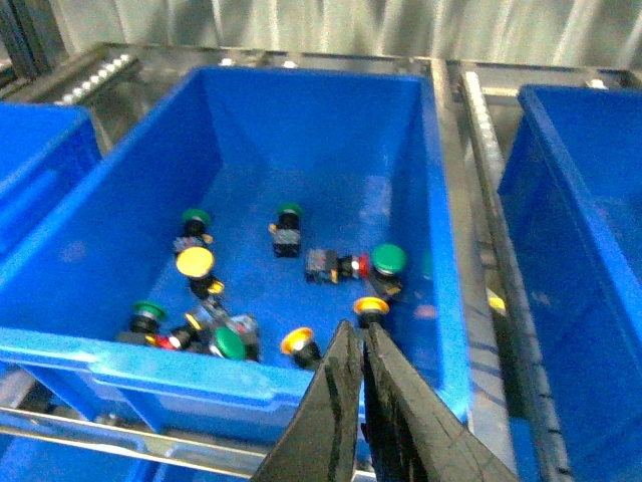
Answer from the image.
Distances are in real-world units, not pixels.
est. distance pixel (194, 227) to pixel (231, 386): 34.7 centimetres
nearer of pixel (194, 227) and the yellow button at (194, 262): the yellow button at (194, 262)
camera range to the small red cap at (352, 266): 49.1 centimetres
